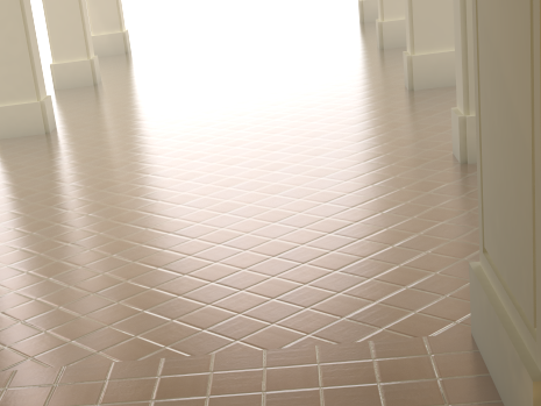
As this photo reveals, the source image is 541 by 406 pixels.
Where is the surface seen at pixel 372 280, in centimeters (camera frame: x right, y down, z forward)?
(67, 52, 678)

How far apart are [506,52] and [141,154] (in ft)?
23.7

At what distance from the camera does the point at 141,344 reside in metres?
6.11

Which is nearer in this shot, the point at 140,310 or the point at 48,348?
the point at 48,348

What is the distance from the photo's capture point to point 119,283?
285 inches

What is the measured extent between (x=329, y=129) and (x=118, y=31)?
1015cm

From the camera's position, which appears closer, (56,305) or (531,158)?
(531,158)

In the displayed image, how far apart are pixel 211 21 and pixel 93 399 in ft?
65.3

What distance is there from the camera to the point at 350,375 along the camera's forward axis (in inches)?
214

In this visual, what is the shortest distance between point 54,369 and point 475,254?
9.77 feet

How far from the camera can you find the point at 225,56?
18.3 metres

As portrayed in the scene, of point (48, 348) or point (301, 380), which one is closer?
point (301, 380)

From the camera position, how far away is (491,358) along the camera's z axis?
5.23 metres

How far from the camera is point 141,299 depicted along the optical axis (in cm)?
688

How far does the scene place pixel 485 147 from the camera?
5.23 metres

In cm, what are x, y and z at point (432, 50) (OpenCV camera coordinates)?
(195, -184, 1298)

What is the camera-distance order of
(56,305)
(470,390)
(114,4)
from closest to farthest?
(470,390), (56,305), (114,4)

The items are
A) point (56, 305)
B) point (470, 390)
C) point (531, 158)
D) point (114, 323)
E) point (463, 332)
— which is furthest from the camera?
point (56, 305)

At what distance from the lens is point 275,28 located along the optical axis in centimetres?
2149

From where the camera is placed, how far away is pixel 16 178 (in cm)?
1089

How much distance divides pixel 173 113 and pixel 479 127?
853cm

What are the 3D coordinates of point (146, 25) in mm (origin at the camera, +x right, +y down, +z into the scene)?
(-3142, -4444, 25872)

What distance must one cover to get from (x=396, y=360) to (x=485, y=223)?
2.85 feet
